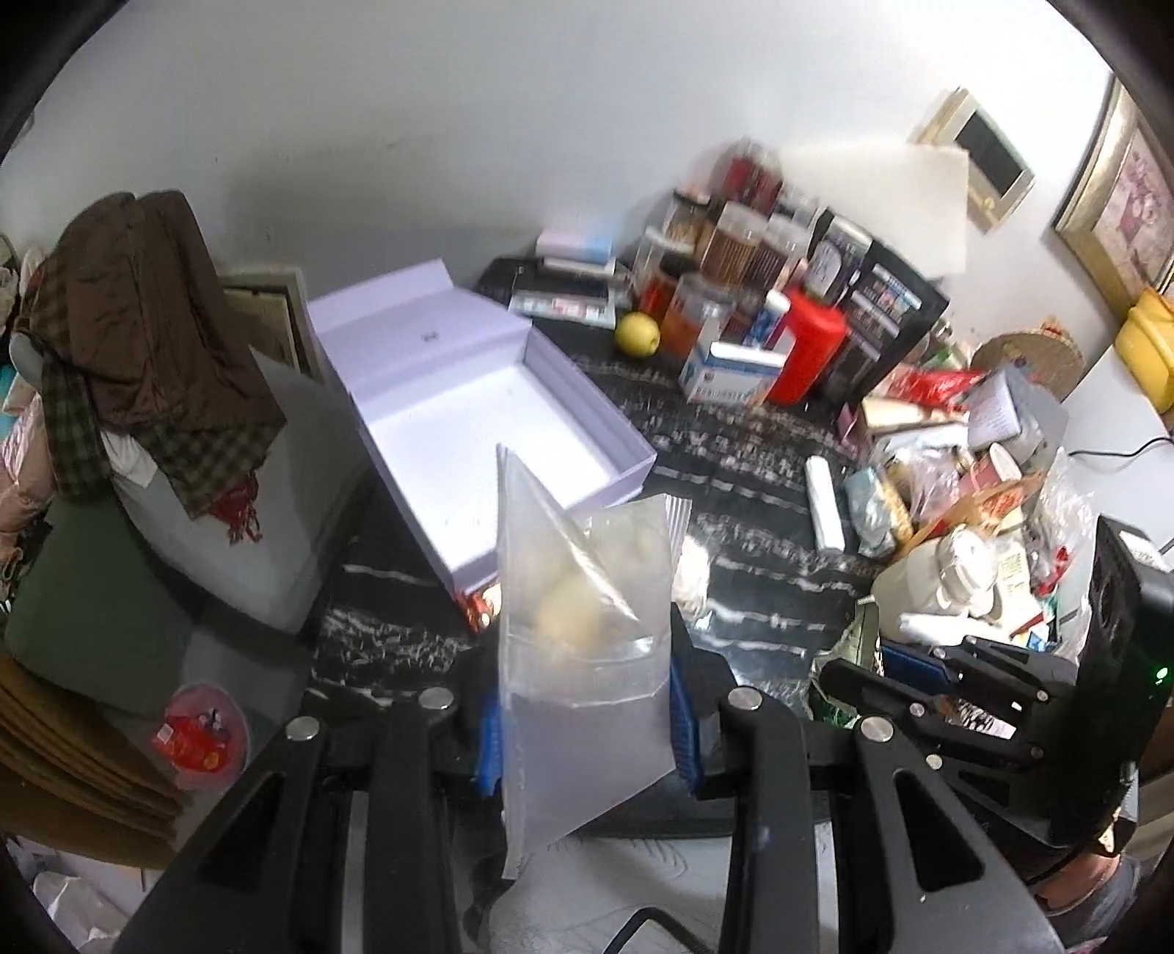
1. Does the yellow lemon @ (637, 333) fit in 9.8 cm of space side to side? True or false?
True
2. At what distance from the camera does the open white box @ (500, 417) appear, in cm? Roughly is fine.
47 cm
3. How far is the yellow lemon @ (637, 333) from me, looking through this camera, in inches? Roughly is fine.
21 in
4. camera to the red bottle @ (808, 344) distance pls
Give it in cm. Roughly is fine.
50 cm
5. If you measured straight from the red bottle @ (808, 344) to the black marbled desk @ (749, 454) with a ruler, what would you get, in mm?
167 mm
